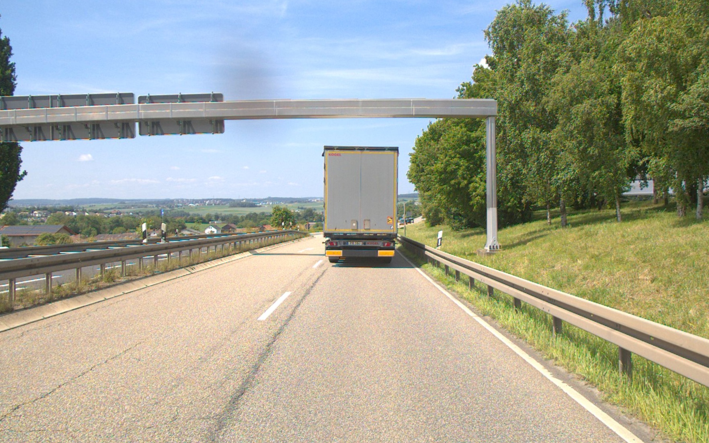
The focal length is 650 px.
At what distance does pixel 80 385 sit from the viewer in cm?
618

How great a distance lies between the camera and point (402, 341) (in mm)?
8597

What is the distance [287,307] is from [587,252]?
461 inches

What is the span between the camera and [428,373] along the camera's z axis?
6606 mm

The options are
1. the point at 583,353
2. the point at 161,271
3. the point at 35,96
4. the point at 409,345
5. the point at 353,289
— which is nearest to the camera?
the point at 583,353

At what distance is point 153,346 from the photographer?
813cm

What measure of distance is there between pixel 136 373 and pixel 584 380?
453 cm

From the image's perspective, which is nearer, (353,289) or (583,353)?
(583,353)

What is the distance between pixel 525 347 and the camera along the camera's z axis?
814cm

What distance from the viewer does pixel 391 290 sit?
1492 cm

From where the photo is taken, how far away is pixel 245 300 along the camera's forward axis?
13.0 meters

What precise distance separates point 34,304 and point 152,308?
1914mm

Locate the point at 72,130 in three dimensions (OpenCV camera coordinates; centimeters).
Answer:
(-1319, -408, 3055)

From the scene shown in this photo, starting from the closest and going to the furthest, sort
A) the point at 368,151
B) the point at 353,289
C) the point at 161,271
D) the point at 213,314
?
the point at 213,314 → the point at 353,289 → the point at 161,271 → the point at 368,151

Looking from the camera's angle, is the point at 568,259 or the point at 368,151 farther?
the point at 368,151

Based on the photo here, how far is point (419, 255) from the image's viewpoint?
87.1ft

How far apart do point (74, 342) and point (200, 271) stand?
12.2 metres

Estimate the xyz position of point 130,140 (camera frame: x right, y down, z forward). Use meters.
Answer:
(-10.34, -3.54, 30.03)

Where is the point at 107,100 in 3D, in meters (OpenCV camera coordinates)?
(-11.50, -5.37, 30.37)

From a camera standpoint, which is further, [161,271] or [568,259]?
[568,259]

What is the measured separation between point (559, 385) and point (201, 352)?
4.16 meters

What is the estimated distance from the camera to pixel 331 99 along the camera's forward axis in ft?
94.2

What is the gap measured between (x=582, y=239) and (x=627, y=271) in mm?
8237
